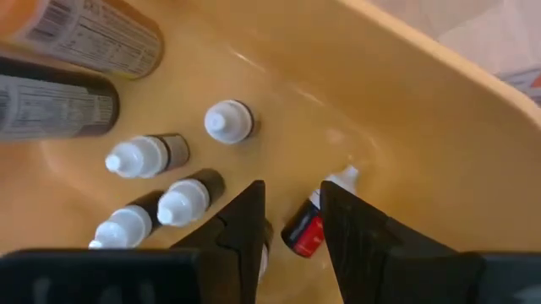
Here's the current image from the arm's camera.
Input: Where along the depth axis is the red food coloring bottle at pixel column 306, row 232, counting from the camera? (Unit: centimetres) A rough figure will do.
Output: 13cm
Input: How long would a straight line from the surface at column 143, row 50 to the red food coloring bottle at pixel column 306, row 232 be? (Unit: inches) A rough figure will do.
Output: 5in
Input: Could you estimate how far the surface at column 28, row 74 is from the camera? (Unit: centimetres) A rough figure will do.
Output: 11cm
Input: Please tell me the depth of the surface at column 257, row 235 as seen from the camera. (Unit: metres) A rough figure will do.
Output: 0.08m
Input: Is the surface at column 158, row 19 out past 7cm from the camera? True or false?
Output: true
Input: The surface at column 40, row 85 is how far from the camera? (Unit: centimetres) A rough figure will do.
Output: 11cm
